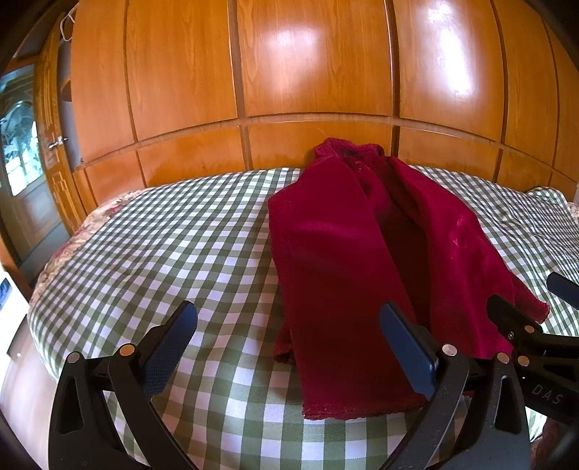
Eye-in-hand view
Order point (234,330) and point (275,240) by distance to the camera: which is closest? Answer in JSON. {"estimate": "point (234,330)"}
Does point (164,345) lie beyond 4 centimetres of the camera? Answer in JSON. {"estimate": true}
What's the depth of point (396,392) in this frame? I need it in centimetres. Answer in JSON. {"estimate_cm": 10.8}
What depth would a depth sensor at the camera report for point (241,163)? I need it in centimetres. Answer in JSON. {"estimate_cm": 56.1}
Measure point (262,295) to point (234,330), straight line. I need it in centimetres. Answer in JSON. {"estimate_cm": 4.9}
Along the viewing direction, how far away is point (211,326)? I need it in centimetres. Answer in JSON. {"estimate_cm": 18.9}
